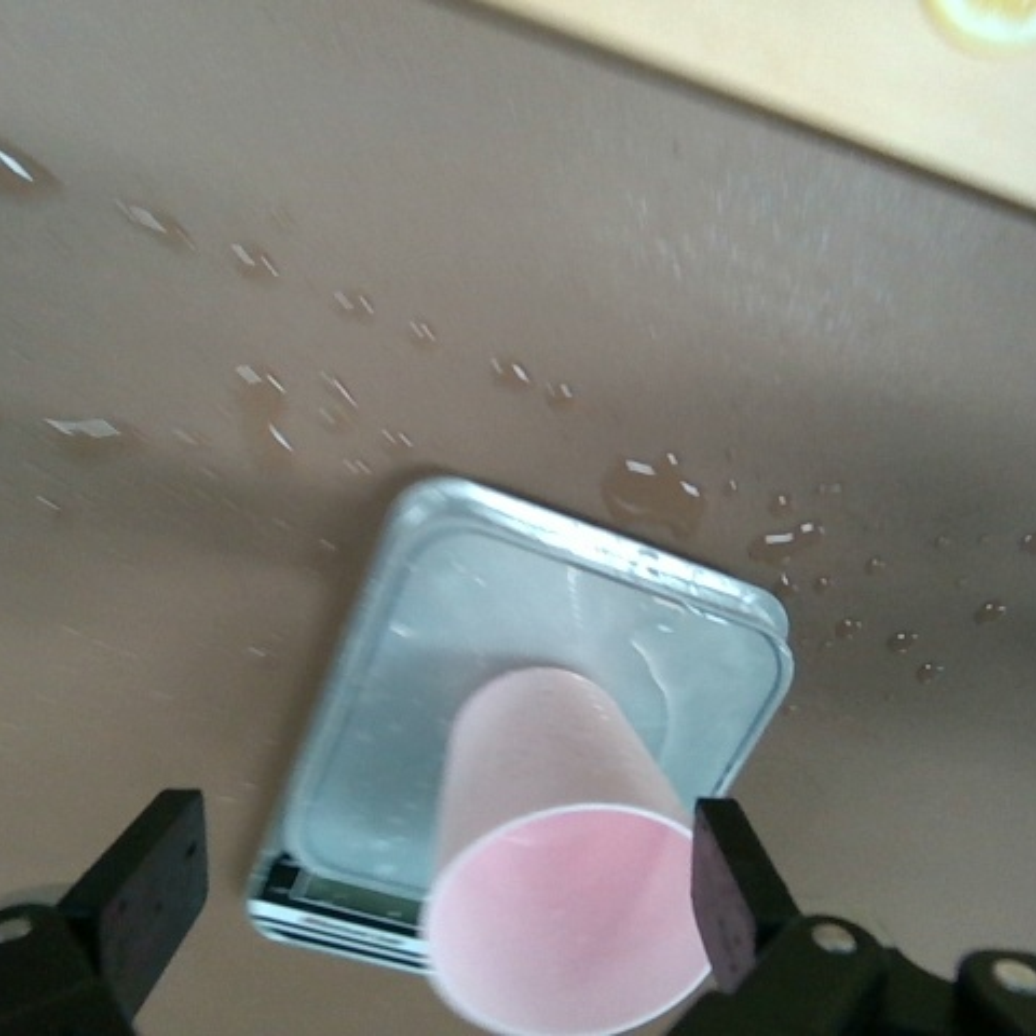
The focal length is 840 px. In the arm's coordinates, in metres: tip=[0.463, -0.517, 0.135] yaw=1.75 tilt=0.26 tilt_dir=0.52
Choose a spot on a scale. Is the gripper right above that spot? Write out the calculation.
Scale: pixel (434, 650)
Spot straight below the gripper: (439, 615)
Gap right in the picture: about -0.002 m
Gap up in the picture: about -0.012 m
Picture right, in the arm's axes = (cos(yaw), sin(yaw)) = (cos(1.75), sin(1.75)) = (-0.178, 0.984)
Picture up, in the arm's axes = (-sin(yaw), cos(yaw)) = (-0.984, -0.178)
Move = gap right * picture right + gap up * picture up = -0.002 * (-0.178, 0.984) + (-0.012) * (-0.984, -0.178) = (0.012, 0.000) m
New position = tip + move = (0.463, -0.517) + (0.012, 0.000) = (0.475, -0.517) m
Distance to move = sqrt(0.012^2 + 0.000^2) = 0.012 m
Lined up (within 0.02 m)? 0.012 < 0.02, so yes
